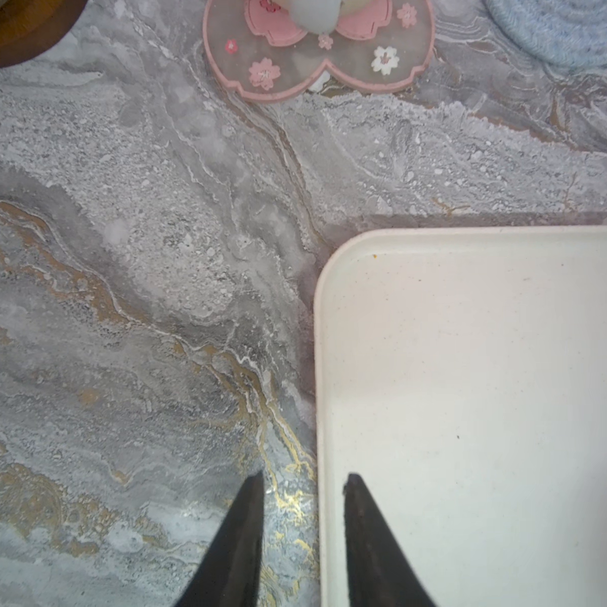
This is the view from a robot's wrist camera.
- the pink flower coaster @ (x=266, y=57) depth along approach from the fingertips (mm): 145
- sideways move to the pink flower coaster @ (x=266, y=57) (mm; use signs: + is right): -17
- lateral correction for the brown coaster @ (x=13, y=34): left
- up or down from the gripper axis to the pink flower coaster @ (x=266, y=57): up
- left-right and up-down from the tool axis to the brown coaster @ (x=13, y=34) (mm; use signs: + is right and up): [-134, 119]
